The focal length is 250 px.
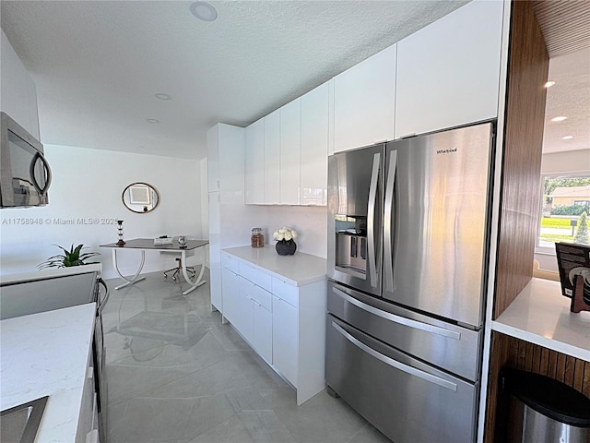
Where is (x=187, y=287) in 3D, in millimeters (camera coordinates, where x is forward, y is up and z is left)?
(4559, -1189, 1937)

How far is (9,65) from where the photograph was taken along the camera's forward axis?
4.66ft

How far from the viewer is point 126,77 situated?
2035mm

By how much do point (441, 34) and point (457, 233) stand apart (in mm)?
980

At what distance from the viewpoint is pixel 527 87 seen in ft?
4.14

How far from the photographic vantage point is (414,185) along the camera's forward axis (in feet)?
4.36

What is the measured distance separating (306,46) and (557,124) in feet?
11.6

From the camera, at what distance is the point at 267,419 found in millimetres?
1758

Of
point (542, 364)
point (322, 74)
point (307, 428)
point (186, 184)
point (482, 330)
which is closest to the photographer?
point (482, 330)

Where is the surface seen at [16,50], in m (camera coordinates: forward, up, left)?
(1.68, 1.14, 1.85)

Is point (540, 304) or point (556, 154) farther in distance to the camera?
point (556, 154)

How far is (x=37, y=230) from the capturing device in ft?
14.6

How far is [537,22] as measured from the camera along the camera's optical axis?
1.27 metres

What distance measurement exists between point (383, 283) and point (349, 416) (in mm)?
1052

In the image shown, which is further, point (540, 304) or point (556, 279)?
point (556, 279)

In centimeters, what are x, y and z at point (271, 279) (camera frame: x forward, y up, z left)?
(210, -48, 20)

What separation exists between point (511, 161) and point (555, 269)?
5.81 m

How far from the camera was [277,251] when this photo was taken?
2.70 m

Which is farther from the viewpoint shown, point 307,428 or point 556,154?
point 556,154

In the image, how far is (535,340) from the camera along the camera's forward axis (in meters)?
1.05

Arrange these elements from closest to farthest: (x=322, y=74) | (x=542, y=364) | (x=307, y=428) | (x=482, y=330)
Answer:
(x=482, y=330)
(x=542, y=364)
(x=307, y=428)
(x=322, y=74)

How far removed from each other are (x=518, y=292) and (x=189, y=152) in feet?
17.3

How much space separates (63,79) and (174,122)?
115cm
